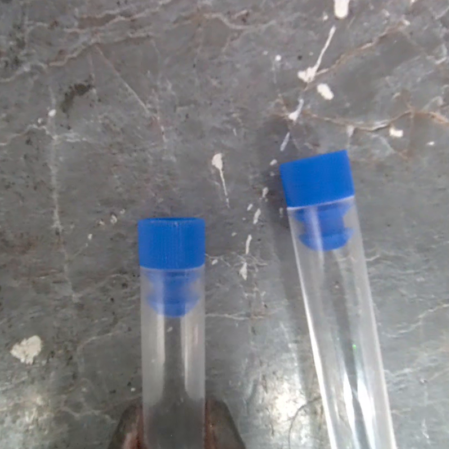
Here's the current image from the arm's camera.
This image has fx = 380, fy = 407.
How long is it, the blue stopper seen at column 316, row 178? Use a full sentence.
In the real world, the longest dimension of the blue stopper seen at column 316, row 178 is about 15 millimeters.
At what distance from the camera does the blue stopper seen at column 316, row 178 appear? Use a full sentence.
From the lens, the blue stopper seen at column 316, row 178 is about 83 millimeters away.
